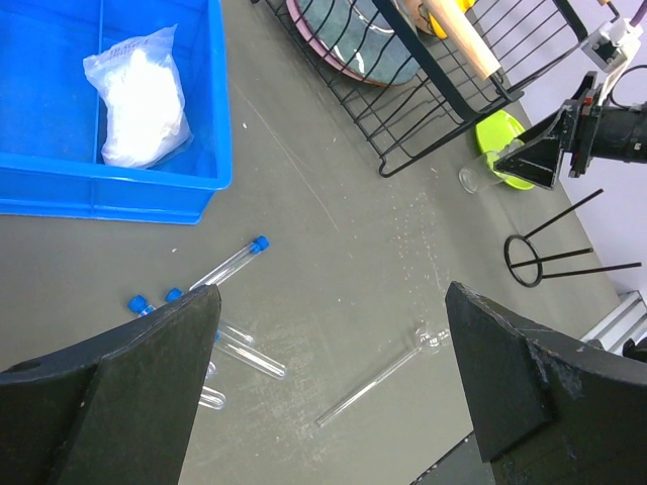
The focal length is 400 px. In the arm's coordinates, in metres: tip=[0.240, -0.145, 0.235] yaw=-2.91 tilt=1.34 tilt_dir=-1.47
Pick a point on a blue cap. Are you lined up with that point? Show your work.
Blue cap: pixel (261, 243)
Spot straight below the gripper: (204, 364)
Gap right in the picture: about 0.036 m
Gap up in the picture: about 0.112 m
Picture right, in the arm's axes = (cos(yaw), sin(yaw)) = (cos(-2.91), sin(-2.91)) = (-0.973, -0.230)
Picture up, in the arm's axes = (-sin(yaw), cos(yaw)) = (0.230, -0.973)
Move = gap right * picture right + gap up * picture up = 0.036 * (-0.973, -0.230) + 0.112 * (0.230, -0.973) = (-0.009, -0.117) m
New position = tip + move = (0.240, -0.145) + (-0.009, -0.117) = (0.231, -0.262) m
Distance to move = sqrt((-0.009)^2 + (-0.117)^2) = 0.117 m
Lined up (within 0.02 m)? 0.117 >= 0.02, so no
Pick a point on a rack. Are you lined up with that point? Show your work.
Rack: pixel (455, 103)
Spot straight below the gripper: (204, 364)
Gap right in the picture: about 0.165 m
Gap up in the picture: about 0.225 m
Picture right, in the arm's axes = (cos(yaw), sin(yaw)) = (cos(-2.91), sin(-2.91)) = (-0.973, -0.230)
Picture up, in the arm's axes = (-sin(yaw), cos(yaw)) = (0.230, -0.973)
Move = gap right * picture right + gap up * picture up = 0.165 * (-0.973, -0.230) + 0.225 * (0.230, -0.973) = (-0.109, -0.257) m
New position = tip + move = (0.240, -0.145) + (-0.109, -0.257) = (0.131, -0.402) m
Distance to move = sqrt((-0.109)^2 + (-0.257)^2) = 0.279 m
Lined up (within 0.02 m)? 0.279 >= 0.02, so no
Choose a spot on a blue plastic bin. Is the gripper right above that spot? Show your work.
Blue plastic bin: pixel (55, 174)
Spot straight below the gripper: (204, 364)
Gap right in the picture: about -0.123 m
Gap up in the picture: about 0.094 m
Picture right, in the arm's axes = (cos(yaw), sin(yaw)) = (cos(-2.91), sin(-2.91)) = (-0.973, -0.230)
Picture up, in the arm's axes = (-sin(yaw), cos(yaw)) = (0.230, -0.973)
Move = gap right * picture right + gap up * picture up = -0.123 * (-0.973, -0.230) + 0.094 * (0.230, -0.973) = (0.141, -0.063) m
New position = tip + move = (0.240, -0.145) + (0.141, -0.063) = (0.381, -0.208) m
Distance to move = sqrt(0.141^2 + (-0.063)^2) = 0.154 m
Lined up (within 0.02 m)? 0.154 >= 0.02, so no
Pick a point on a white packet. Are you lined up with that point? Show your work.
White packet: pixel (135, 78)
Spot straight below the gripper: (204, 364)
Gap right in the picture: about -0.095 m
Gap up in the picture: about 0.189 m
Picture right, in the arm's axes = (cos(yaw), sin(yaw)) = (cos(-2.91), sin(-2.91)) = (-0.973, -0.230)
Picture up, in the arm's axes = (-sin(yaw), cos(yaw)) = (0.230, -0.973)
Move = gap right * picture right + gap up * picture up = -0.095 * (-0.973, -0.230) + 0.189 * (0.230, -0.973) = (0.136, -0.162) m
New position = tip + move = (0.240, -0.145) + (0.136, -0.162) = (0.376, -0.307) m
Distance to move = sqrt(0.136^2 + (-0.162)^2) = 0.212 m
Lined up (within 0.02 m)? 0.212 >= 0.02, so no
